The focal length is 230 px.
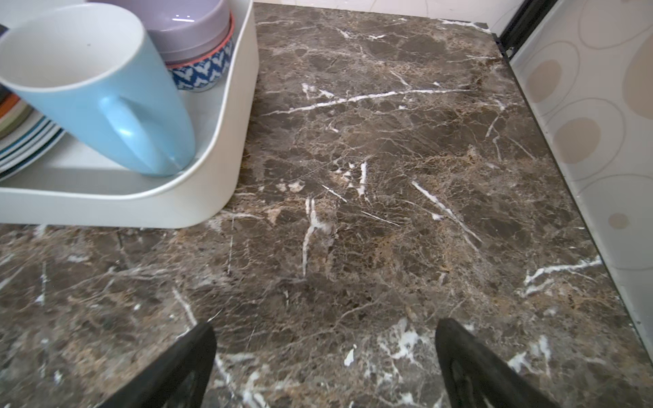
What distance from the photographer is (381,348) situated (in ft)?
0.591

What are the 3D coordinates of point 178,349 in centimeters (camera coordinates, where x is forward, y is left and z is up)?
(7.6, 4.9, -4.6)

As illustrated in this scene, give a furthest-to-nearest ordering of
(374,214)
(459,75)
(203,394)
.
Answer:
(459,75)
(374,214)
(203,394)

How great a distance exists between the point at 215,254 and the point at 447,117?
11.81 inches

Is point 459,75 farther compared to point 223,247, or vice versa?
point 459,75

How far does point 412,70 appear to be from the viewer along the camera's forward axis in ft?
1.055

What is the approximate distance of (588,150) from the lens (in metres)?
0.297

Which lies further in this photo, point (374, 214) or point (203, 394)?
point (374, 214)

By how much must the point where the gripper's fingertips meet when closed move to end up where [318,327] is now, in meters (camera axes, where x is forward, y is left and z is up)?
(0.089, 0.006, -0.044)

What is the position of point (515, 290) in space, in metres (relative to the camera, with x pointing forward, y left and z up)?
(0.206, -0.170, -0.074)

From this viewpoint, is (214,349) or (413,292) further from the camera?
(413,292)

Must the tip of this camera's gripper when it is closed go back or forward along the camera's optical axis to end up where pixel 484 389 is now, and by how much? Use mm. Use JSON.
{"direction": "back", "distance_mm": 27}

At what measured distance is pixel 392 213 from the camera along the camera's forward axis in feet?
0.750

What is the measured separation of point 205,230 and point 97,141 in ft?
0.309

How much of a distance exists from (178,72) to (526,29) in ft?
1.717

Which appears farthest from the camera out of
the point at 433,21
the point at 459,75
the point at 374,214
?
the point at 433,21

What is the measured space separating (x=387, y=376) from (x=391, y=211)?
5.09 inches

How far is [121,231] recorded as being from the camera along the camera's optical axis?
20.2 cm

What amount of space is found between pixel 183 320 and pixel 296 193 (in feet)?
0.442

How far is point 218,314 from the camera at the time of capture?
18.1 centimetres

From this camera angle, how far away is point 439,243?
219 millimetres

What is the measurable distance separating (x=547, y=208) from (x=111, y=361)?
0.411 meters

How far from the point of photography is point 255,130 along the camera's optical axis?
0.843 ft

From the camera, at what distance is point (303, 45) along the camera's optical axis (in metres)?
0.326

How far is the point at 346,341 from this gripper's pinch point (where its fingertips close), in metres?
0.102

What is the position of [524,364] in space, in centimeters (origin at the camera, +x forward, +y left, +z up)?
(18.3, -15.9, -12.2)

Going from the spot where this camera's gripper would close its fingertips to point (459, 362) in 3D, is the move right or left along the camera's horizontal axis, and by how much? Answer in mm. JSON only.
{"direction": "right", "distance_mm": 47}
